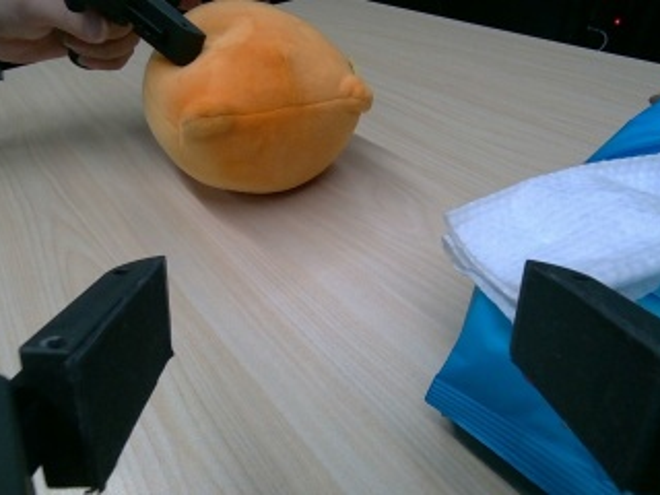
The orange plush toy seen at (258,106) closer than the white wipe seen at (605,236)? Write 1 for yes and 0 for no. 0
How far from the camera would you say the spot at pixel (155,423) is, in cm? The depth is 17.1 centimeters.
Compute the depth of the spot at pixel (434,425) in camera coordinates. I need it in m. Approximately 0.173 meters.
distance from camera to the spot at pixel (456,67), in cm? Close to 46.7 centimeters.
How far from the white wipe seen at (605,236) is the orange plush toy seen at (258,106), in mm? That's roughly 170 millimeters.
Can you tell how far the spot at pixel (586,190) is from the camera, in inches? Its depth is about 5.9 inches.
